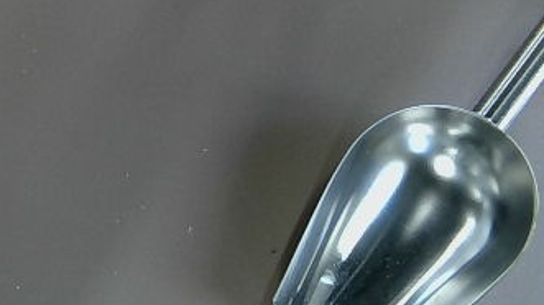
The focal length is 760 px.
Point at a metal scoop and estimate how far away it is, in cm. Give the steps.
Pixel: (424, 213)
Opposite edges: (401, 110), (528, 236)
Apparent size = √((528 - 401)² + (236 - 110)²) = 179 px
Actual size ≈ 8.6 cm
Distance = focal length · actual size / apparent size = 760 · 8.6 / 179 = 36.5 cm
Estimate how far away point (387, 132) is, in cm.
37.2
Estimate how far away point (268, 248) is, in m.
0.400
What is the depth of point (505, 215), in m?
0.374
